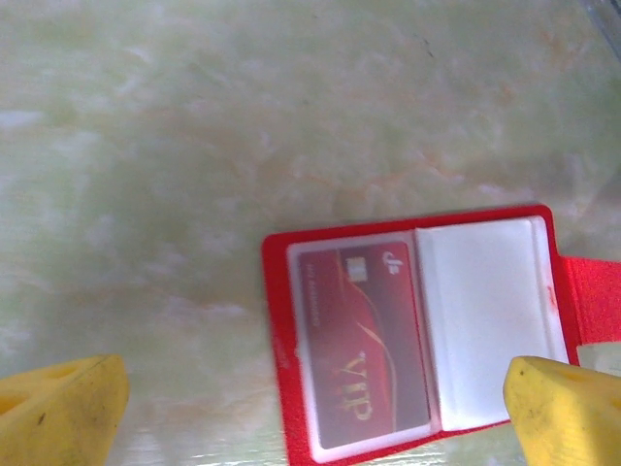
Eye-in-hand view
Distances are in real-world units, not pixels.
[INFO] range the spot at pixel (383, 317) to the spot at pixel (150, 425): 4 in.
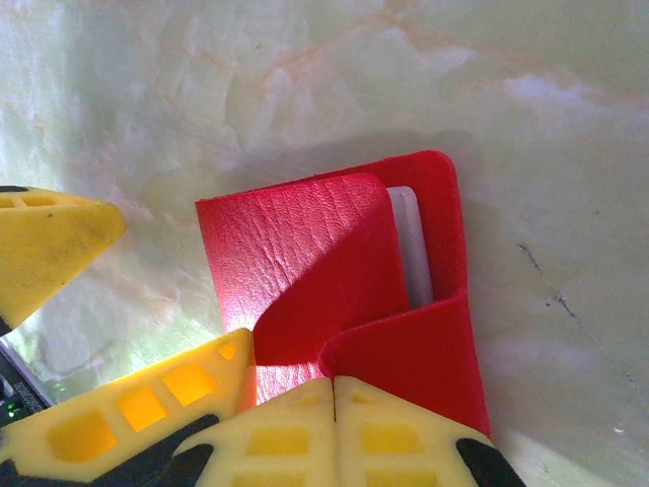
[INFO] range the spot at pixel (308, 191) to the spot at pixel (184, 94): 3 in.
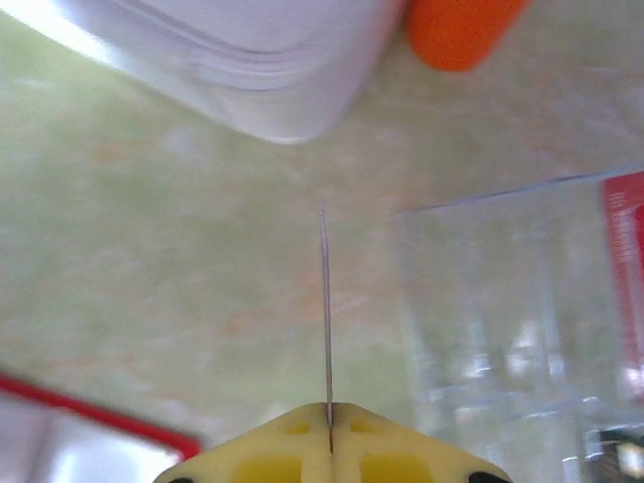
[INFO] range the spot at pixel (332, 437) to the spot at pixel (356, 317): 7 in.
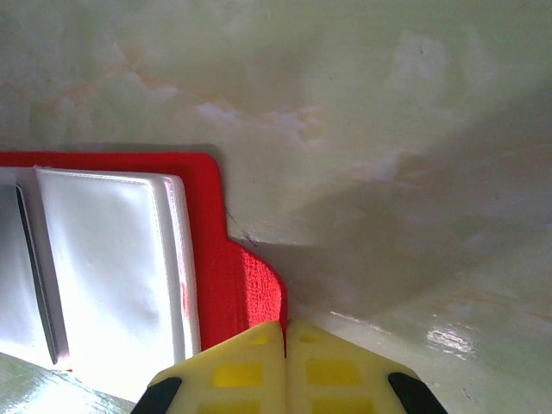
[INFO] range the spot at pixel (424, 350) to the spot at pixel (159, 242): 3 in.
